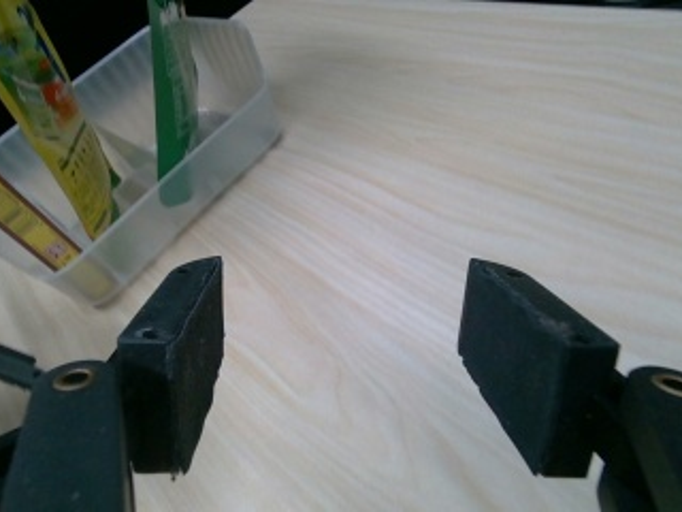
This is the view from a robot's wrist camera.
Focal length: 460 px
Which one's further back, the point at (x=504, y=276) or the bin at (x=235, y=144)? the bin at (x=235, y=144)
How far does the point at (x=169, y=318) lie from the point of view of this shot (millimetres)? 73 mm
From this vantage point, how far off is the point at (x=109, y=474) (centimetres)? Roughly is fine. 5 cm
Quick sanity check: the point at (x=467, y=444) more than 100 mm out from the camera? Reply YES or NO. YES
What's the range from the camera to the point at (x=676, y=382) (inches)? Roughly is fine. 3 in
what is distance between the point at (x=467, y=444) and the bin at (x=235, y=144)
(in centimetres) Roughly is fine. 26 cm
